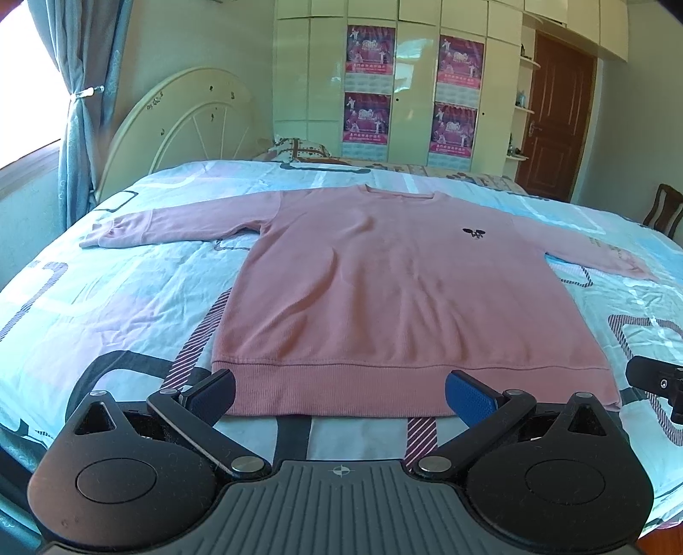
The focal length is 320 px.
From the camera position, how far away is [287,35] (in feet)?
6.352

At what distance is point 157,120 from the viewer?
95.4 cm

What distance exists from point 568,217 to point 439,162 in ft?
6.852

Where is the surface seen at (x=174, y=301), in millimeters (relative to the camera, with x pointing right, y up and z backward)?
(-208, -6, -361)

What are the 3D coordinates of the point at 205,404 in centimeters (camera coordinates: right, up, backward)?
(-5.1, -4.0, -10.8)

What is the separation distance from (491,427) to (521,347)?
0.943 ft

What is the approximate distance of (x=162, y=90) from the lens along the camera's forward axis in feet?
3.018

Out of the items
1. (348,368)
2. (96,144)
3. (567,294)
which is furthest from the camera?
(96,144)

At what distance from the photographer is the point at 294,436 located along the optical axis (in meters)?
0.235

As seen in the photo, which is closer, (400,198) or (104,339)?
(104,339)

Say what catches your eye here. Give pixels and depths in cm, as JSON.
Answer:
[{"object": "bed", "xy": [106, 299], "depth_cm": 35.0}, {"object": "headboard", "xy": [179, 115], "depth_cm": 108.6}, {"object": "small dark embroidered logo", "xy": [474, 232], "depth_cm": 54.7}, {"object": "pink sweatshirt", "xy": [384, 290], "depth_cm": 39.2}, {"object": "hem", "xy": [341, 388], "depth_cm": 27.3}]

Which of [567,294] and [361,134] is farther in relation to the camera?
[361,134]

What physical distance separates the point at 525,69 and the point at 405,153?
5.318 ft

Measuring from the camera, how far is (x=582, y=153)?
2.606 metres

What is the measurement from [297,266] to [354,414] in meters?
0.231

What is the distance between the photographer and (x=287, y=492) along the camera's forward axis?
53 mm

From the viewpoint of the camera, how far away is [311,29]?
190.0 cm

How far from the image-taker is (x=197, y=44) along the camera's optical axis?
42.96 inches
